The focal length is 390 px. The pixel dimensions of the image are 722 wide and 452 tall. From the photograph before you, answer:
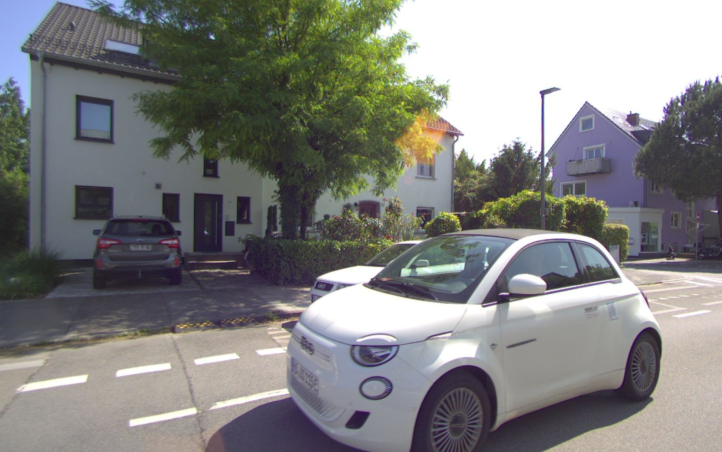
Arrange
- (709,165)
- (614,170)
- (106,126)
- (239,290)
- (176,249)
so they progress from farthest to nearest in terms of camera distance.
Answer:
1. (614,170)
2. (709,165)
3. (106,126)
4. (176,249)
5. (239,290)

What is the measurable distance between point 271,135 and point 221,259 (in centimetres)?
533

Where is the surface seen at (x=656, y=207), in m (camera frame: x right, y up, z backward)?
(24.62, 1.46, -32.38)

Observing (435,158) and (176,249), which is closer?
(176,249)

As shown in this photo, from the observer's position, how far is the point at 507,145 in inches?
807

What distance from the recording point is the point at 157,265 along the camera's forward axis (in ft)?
33.0

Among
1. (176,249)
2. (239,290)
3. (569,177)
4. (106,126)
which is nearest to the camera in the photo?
(239,290)

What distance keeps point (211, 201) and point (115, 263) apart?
6.60 meters

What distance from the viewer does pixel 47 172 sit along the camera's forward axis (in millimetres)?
12710

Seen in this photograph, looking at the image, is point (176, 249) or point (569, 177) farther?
point (569, 177)

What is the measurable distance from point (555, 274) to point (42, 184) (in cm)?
1511

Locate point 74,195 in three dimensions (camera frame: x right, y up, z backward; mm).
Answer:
(-9460, 961, -13220)

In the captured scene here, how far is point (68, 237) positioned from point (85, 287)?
20.3ft

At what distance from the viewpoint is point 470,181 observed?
2113 centimetres

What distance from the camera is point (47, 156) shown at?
1270cm

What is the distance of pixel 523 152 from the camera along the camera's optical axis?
19.7 metres

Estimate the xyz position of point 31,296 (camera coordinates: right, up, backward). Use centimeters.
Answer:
(-590, -121, -717)

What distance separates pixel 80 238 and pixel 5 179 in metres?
2.88

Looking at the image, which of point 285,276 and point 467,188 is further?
point 467,188

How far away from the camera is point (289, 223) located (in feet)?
38.9

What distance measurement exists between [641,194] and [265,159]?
32299mm

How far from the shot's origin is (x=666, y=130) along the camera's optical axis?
26.4 meters

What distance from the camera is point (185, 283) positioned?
29.4 ft
